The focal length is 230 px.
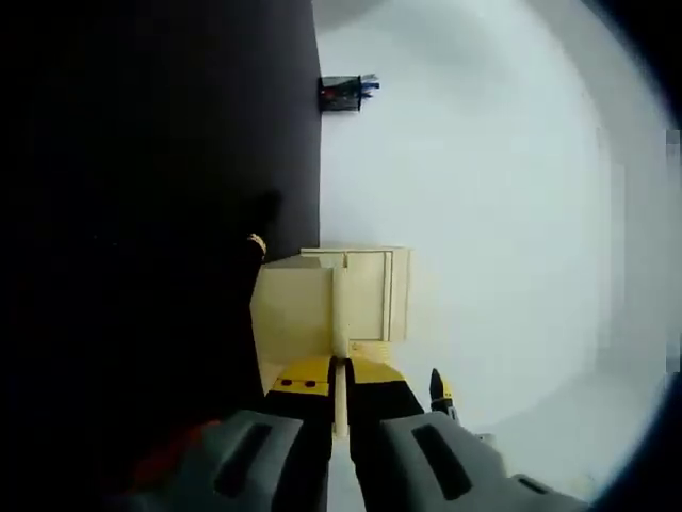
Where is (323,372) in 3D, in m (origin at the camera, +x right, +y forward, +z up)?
(-0.010, 0.094, -0.053)

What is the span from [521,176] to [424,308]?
1.408ft

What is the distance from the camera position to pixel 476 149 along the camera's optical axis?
0.42m

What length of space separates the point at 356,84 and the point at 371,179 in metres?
0.20

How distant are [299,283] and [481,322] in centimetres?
48.9

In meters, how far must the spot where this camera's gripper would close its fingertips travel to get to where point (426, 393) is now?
0.48

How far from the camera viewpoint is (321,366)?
100mm

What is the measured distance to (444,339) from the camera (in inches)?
17.52

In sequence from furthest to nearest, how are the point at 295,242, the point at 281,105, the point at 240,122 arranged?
the point at 295,242
the point at 281,105
the point at 240,122

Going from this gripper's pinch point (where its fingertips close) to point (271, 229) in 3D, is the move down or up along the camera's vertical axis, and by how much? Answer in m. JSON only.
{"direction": "up", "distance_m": 0.072}

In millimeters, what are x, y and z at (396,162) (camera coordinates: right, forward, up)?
(105, 427, 191)

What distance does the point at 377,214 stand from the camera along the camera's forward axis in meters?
0.43

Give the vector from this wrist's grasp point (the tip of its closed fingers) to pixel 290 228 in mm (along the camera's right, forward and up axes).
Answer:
(-56, 110, 80)

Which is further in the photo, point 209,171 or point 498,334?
point 498,334

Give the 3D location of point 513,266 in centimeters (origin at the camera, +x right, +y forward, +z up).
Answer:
(40.3, 43.4, -2.4)

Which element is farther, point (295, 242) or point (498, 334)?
point (498, 334)

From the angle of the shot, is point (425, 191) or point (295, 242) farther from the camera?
point (425, 191)

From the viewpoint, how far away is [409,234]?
43.4 cm

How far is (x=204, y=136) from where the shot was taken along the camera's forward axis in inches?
2.84

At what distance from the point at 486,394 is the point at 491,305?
280 mm

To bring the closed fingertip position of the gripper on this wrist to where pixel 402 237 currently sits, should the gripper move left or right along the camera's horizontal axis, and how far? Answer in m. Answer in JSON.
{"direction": "right", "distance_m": 0.114}

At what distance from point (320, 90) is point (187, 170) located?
41.6 centimetres

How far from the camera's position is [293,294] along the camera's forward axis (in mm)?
120

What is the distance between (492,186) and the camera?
42.7cm

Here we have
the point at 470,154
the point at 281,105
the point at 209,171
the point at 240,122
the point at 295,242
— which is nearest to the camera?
the point at 209,171

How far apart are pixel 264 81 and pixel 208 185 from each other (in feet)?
0.35

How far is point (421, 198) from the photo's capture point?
430 millimetres
